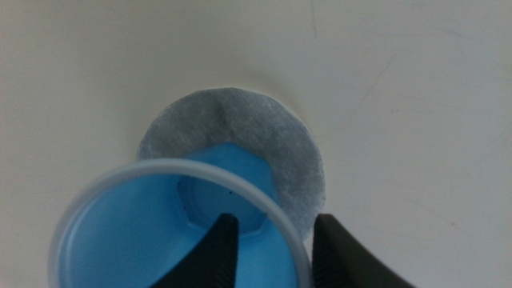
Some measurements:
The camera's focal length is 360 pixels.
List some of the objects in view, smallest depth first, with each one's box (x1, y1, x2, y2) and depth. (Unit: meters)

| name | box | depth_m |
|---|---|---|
| gray round pad | [138, 88, 325, 239] | 0.171 |
| blue octagonal object | [177, 142, 278, 235] | 0.183 |

